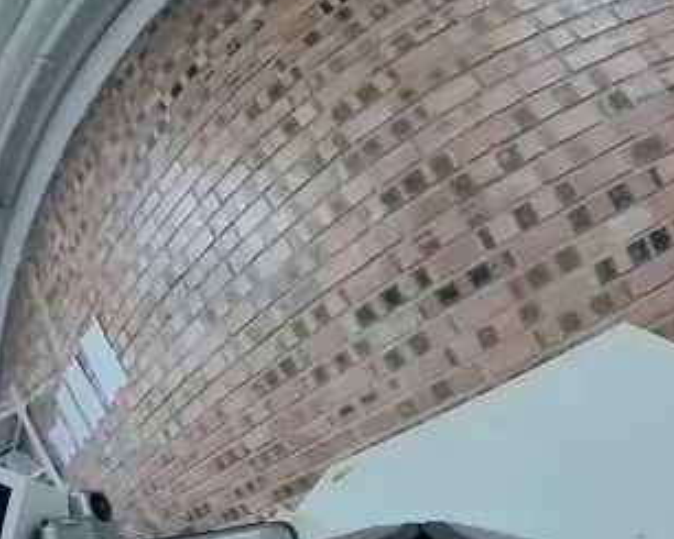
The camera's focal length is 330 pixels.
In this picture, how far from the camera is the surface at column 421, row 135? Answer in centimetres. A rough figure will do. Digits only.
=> 70
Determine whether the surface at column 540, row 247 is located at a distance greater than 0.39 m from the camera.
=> yes
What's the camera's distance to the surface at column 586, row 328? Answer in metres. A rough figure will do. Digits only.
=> 0.54
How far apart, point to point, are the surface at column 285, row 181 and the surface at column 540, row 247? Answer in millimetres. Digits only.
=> 593
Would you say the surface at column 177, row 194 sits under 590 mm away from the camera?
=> no
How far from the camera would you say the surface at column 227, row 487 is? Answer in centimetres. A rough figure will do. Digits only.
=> 96
